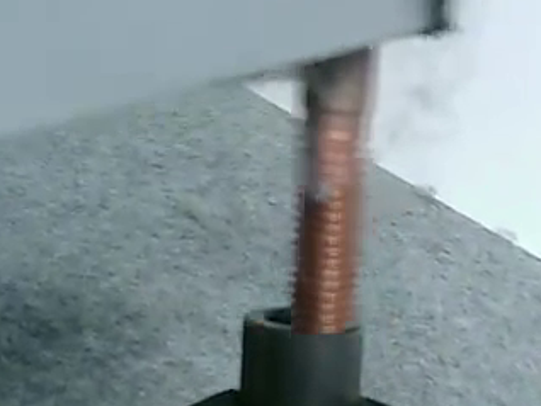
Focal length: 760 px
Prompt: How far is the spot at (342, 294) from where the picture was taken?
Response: Close to 12.1 cm.

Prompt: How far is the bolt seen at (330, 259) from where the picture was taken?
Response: Close to 11.9 cm.

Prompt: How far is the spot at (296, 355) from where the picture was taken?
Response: Close to 11.9 cm.

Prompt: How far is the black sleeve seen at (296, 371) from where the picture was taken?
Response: Close to 11.8 cm.

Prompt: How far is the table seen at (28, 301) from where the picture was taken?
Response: Close to 33.1 cm.

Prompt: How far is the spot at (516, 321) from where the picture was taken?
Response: Close to 41.2 cm.

